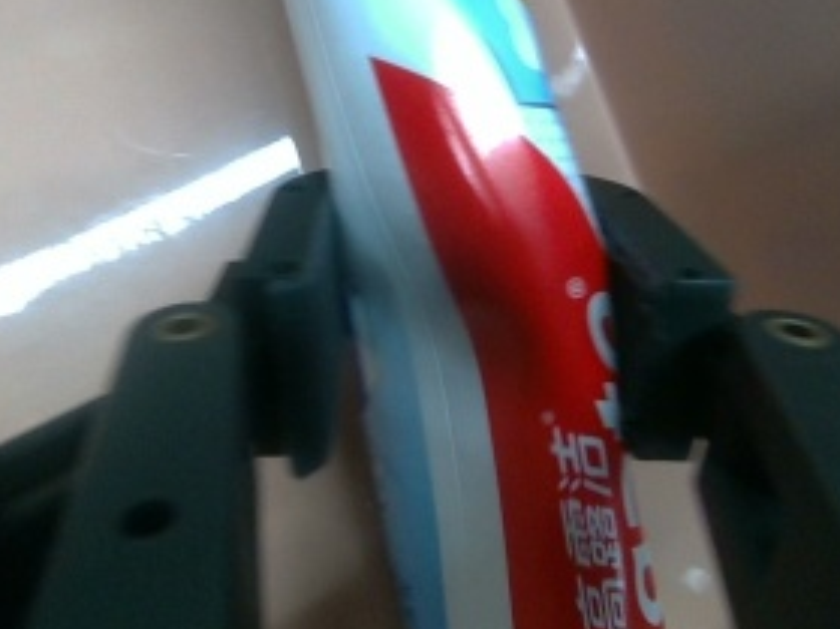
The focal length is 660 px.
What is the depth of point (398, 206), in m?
0.09
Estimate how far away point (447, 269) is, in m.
0.09
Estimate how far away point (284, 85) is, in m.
0.12
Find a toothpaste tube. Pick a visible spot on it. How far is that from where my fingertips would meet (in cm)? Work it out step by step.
Where the fingertips would meet: pixel (438, 261), depth ≈ 10.8 cm
Toothpaste tube: pixel (522, 561), depth ≈ 9.2 cm
Forward = object depth − fingertip depth = 9.2 − 10.8 = -1.6 cm
Right of the fingertips ≈ 1.1 cm
Down from the fingertips ≈ 4.3 cm
Total distance = √(forward² + right² + down²) = √((-1.6)² + 1.1² + 4.3²) = 4.7 cm
